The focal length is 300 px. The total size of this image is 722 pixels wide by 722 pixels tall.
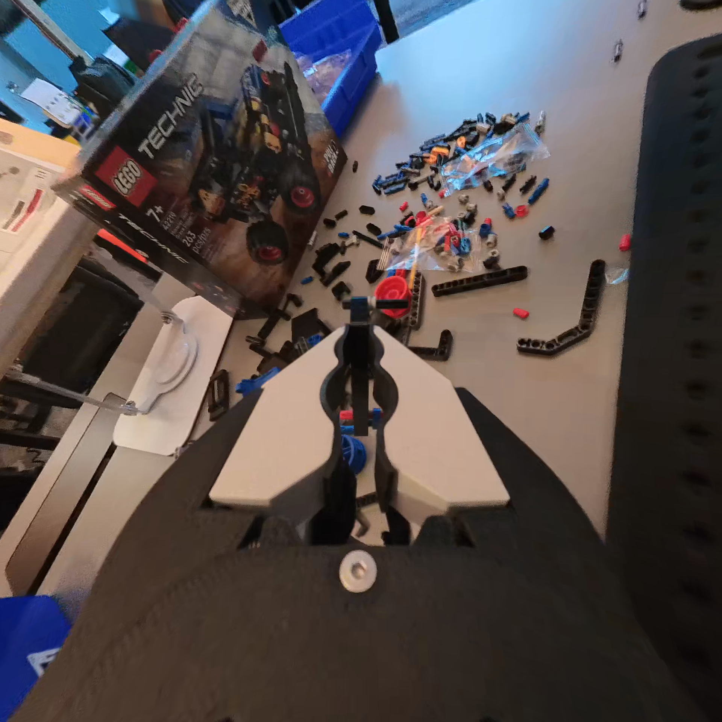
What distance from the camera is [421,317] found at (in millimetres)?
257

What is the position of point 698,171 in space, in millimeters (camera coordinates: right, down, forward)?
(204, -115, 183)

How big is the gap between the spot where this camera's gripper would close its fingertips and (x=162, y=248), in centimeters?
23.0

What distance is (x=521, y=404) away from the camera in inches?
7.64

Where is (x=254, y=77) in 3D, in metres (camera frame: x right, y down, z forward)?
(-0.104, -0.277, 0.296)

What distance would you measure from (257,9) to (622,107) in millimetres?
342

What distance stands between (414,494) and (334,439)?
23 millimetres

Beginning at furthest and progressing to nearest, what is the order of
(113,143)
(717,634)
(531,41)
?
(531,41) → (113,143) → (717,634)

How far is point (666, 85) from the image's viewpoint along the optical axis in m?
0.22

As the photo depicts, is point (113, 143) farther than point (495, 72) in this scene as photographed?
No

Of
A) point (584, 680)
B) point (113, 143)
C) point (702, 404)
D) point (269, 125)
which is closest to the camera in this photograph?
point (584, 680)

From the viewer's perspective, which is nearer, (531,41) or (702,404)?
(702,404)

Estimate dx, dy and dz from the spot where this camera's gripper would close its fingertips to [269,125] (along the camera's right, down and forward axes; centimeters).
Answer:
(-9.5, -23.0, 16.4)

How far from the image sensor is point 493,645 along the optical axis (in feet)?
0.14

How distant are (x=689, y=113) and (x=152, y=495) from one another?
0.35 meters

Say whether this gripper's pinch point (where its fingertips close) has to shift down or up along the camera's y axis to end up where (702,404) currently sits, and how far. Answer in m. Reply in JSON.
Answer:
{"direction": "down", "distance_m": 0.036}

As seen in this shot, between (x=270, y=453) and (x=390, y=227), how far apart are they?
0.31 m

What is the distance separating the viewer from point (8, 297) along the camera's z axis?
23.9 centimetres

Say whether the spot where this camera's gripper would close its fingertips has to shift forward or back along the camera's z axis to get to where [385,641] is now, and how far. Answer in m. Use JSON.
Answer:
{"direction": "back", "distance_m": 0.110}

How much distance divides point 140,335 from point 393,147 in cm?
48.6

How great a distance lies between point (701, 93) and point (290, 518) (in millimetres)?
350

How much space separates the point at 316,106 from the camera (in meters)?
0.36

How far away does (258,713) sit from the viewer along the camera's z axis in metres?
0.04

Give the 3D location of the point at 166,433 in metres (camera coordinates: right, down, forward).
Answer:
(-0.227, 0.084, 0.353)

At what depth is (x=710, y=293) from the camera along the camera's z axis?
15.6 cm

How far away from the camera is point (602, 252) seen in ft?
0.69

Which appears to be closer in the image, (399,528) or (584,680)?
(584,680)
